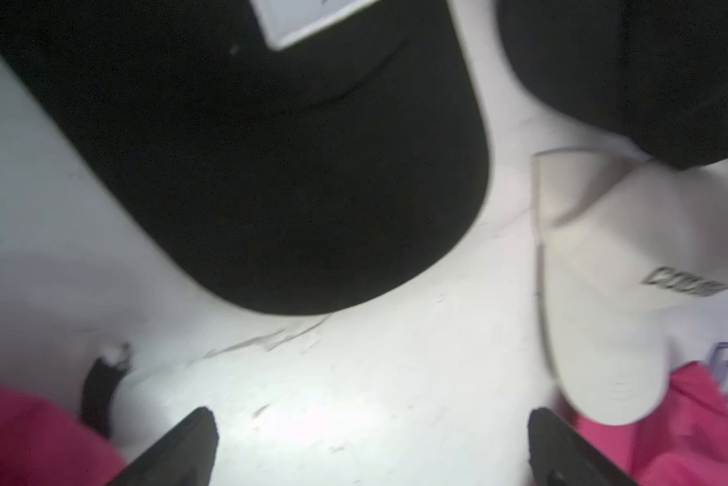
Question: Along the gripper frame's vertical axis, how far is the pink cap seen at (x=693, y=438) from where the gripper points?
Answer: Down: 16.8 cm

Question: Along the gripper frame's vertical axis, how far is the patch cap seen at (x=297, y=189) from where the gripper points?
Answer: Up: 5.2 cm

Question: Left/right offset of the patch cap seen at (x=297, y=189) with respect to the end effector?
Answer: Left: 3.0 cm

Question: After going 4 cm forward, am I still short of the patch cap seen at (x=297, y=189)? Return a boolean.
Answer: True

